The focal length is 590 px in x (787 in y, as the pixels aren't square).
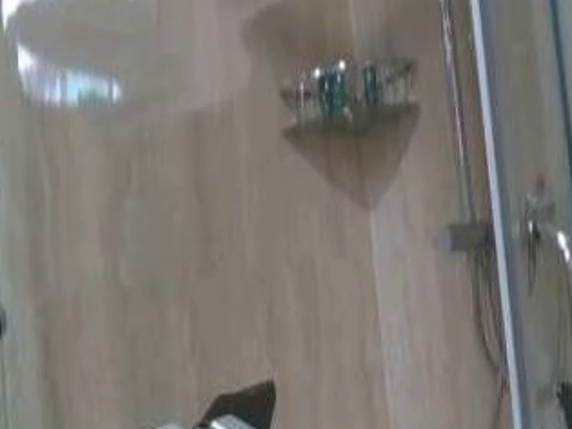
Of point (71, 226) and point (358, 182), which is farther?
point (358, 182)

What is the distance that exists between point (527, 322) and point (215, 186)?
84.4 centimetres

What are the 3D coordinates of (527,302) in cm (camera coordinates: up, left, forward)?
(-5.6, -20.5, 47.6)

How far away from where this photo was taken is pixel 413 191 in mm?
1245

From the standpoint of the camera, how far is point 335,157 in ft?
4.48

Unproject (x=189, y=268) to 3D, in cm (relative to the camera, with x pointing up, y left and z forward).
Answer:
(-7.8, 18.1, 119.9)

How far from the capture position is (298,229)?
4.294ft

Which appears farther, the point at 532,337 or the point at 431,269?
the point at 431,269

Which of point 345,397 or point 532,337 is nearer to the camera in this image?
point 532,337

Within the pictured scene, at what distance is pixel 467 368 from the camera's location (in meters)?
1.11

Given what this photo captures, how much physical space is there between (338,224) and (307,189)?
95mm

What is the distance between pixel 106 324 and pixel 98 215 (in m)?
0.15

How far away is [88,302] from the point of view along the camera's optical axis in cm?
111.5

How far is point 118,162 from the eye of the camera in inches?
45.81

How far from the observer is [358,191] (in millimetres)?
1382

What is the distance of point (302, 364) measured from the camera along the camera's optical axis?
1274 millimetres

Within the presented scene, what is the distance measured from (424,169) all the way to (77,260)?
0.67 metres

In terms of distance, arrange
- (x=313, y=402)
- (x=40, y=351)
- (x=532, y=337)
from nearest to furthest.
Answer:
(x=532, y=337)
(x=40, y=351)
(x=313, y=402)

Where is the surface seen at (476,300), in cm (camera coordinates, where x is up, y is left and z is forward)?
(-12.3, -36.2, 107.8)

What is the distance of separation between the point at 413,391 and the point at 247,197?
47.0 cm

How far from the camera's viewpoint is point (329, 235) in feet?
4.40

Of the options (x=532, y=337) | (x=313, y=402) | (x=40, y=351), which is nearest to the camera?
(x=532, y=337)

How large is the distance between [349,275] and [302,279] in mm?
119
